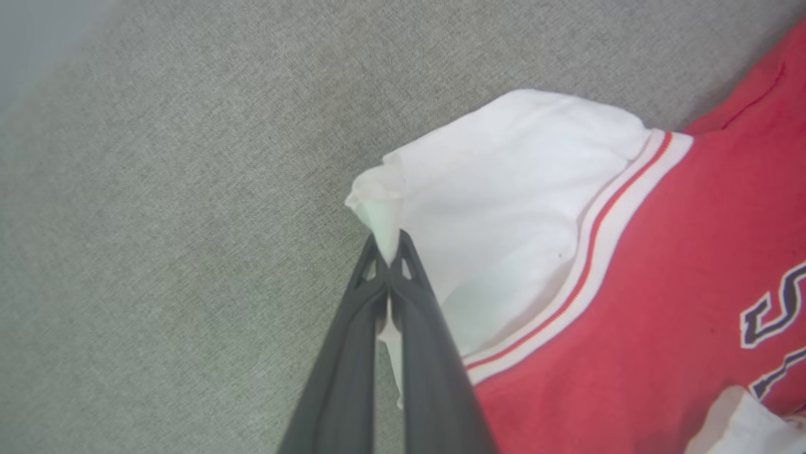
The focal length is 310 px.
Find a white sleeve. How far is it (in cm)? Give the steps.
Pixel: (504, 183)
Edges: (458, 118), (570, 261)
Span in the image = √((570 − 458)² + (261 − 118)²) = 182 px
Real span ≈ 8.2 cm
Distance from the camera = focal length × real span / span in the image = 310 × 8.2 / 182 = 14.0 cm
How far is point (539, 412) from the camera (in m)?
0.138
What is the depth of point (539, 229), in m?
0.137
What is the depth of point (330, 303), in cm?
14.3
